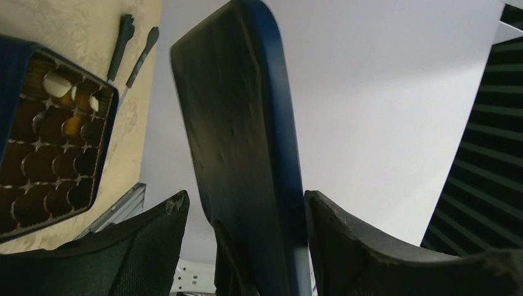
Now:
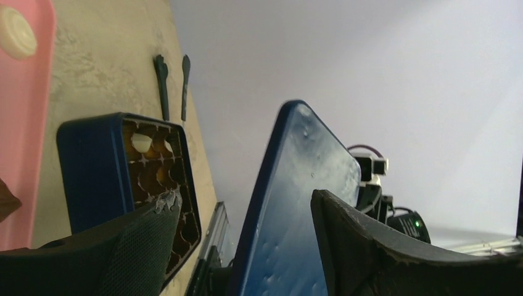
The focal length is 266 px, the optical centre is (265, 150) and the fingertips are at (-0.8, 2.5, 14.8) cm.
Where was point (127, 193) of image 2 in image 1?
[2, 126]
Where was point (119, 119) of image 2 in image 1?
[32, 49]
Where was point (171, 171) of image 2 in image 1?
[85, 129]
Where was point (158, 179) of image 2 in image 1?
[63, 130]
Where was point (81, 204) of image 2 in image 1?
out of view
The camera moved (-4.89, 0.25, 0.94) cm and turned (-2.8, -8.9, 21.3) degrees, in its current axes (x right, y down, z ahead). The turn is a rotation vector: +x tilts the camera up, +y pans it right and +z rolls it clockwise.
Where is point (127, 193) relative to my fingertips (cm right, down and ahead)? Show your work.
Same point in image 1: (2, 126)
Lens distortion: small
With the camera's turn undone = (2, 126) rotated by (2.8, 8.9, -21.3) degrees = (79, 195)
Disparity in x = 79 - 127 = -48 px
Pixels from centre = 79 - 265 = -186 px
Depth = (focal length · move right - pixels from centre · move ahead) / disparity = (266 · (-4.89) - (-186) · 0.94) / (-48) = (-1300.74 - (-174.84)) / (-48) = -1125.9 / (-48) = 23.5 cm
Right of the camera = (x - centre x) · depth / focal length = (127 - 265) · 23.5 / 266 = -12.2 cm
Down from the camera = (y - centre y) · depth / focal length = (193 - 150) · 23.5 / 266 = 3.8 cm
Offset = (right, down, depth) - fingertips = (-12.2, 3.8, 23.5) - (-0.8, 2.5, 14.8) = (-11.4, 1.3, 8.7) cm
If I closed now, would that point be between the fingertips? no
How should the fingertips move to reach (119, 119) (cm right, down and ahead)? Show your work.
Same point in image 1: (32, 49)
Lens distortion: small
With the camera's turn undone = (32, 49) rotated by (2.8, 8.9, -21.3) degrees = (74, 122)
Disparity in x = 74 - 119 = -45 px
Pixels from centre = 74 - 265 = -191 px
Depth = (focal length · move right - pixels from centre · move ahead) / disparity = (266 · (-4.89) - (-191) · 0.94) / (-45) = (-1300.74 - (-179.54)) / (-45) = -1121.2 / (-45) = 24.9 cm
Right of the camera = (x - centre x) · depth / focal length = (119 - 265) · 24.9 / 266 = -13.7 cm
Down from the camera = (y - centre y) · depth / focal length = (119 - 150) · 24.9 / 266 = -2.9 cm
Offset = (right, down, depth) - fingertips = (-13.7, -2.9, 24.9) - (-0.8, 2.5, 14.8) = (-12.9, -5.4, 10.1) cm
If I closed now, would that point be between the fingertips? no
